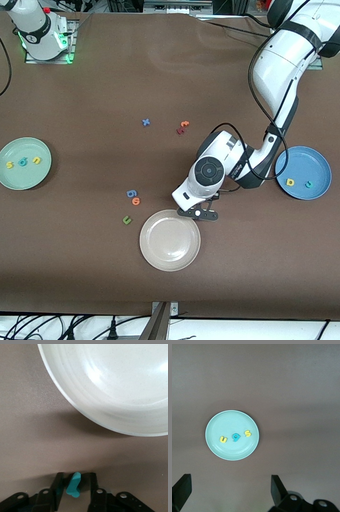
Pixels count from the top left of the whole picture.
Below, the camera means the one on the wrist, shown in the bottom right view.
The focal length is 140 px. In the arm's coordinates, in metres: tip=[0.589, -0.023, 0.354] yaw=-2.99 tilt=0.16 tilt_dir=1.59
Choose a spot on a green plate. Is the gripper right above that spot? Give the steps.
Green plate: at (232, 450)
Spot straight below the gripper: (239, 418)
Gap right in the picture: about -0.030 m
Gap up in the picture: about -0.131 m
Picture right, in the arm's axes = (cos(yaw), sin(yaw)) = (cos(-2.99), sin(-2.99)) = (-0.989, -0.151)
Picture up, in the arm's axes = (-sin(yaw), cos(yaw)) = (0.151, -0.989)
Move = gap right * picture right + gap up * picture up = -0.030 * (-0.989, -0.151) + (-0.131) * (0.151, -0.989) = (0.010, 0.134) m
Goal = tip + move = (0.589, -0.023) + (0.010, 0.134) = (0.599, 0.111) m
Distance to move = sqrt(0.010^2 + 0.134^2) = 0.134 m
Lined up (within 0.02 m)? 0.134 >= 0.02, so no
